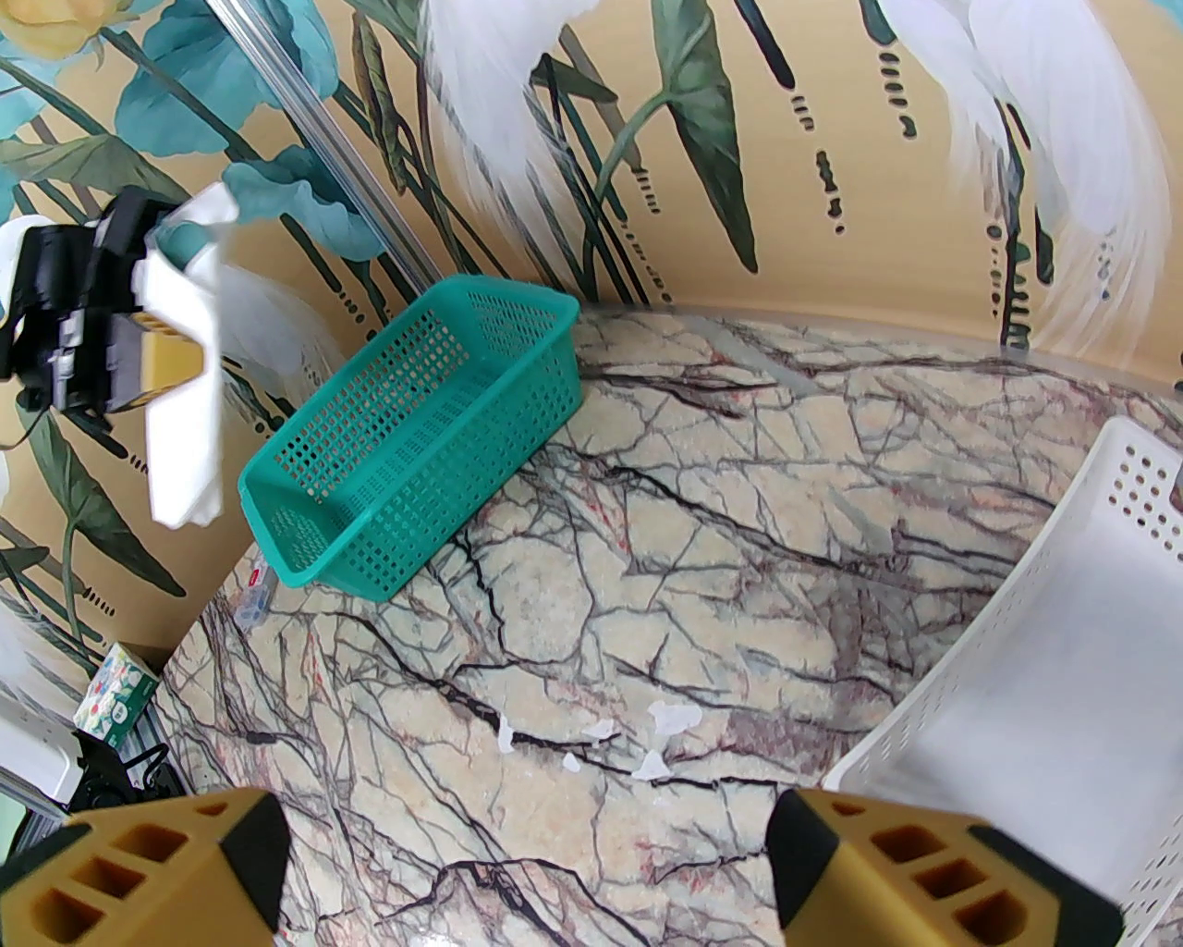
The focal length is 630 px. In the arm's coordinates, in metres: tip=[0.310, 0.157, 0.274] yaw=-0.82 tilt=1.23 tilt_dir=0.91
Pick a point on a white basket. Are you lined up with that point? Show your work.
White basket: pixel (1024, 702)
Spot straight below the gripper: (752, 863)
Offset right in the image ≈ 0.179 m
Offset up in the image ≈ 0.042 m
Image right, in the arm's axes = (cos(yaw), sin(yaw)) = (cos(-0.82), sin(-0.82)) = (0.682, -0.731)
Image up, in the arm's axes = (-sin(yaw), cos(yaw)) = (0.731, 0.682)
Move = offset right × image right + offset up × image up = 0.179 × (0.682, -0.731) + 0.042 × (0.731, 0.682) = (0.153, -0.102) m
Goal = tip + move = (0.310, 0.157) + (0.153, -0.102) = (0.463, 0.055) m
Distance to move = √(0.153² + (-0.102)²) = 0.184 m
Lined up (within 0.02 m)? 0.184 ≥ 0.02, so no
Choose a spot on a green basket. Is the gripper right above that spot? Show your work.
Green basket: pixel (396, 491)
Spot straight below the gripper: (752, 863)
Offset right in the image ≈ -0.212 m
Offset up in the image ≈ 0.288 m
Image right, in the arm's axes = (cos(yaw), sin(yaw)) = (cos(-0.82), sin(-0.82)) = (0.682, -0.731)
Image up, in the arm's axes = (-sin(yaw), cos(yaw)) = (0.731, 0.682)
Move = offset right × image right + offset up × image up = -0.212 × (0.682, -0.731) + 0.288 × (0.731, 0.682) = (0.066, 0.351) m
Goal = tip + move = (0.310, 0.157) + (0.066, 0.351) = (0.376, 0.508) m
Distance to move = √(0.066² + 0.351²) = 0.357 m
Lined up (within 0.02 m)? 0.357 ≥ 0.02, so no
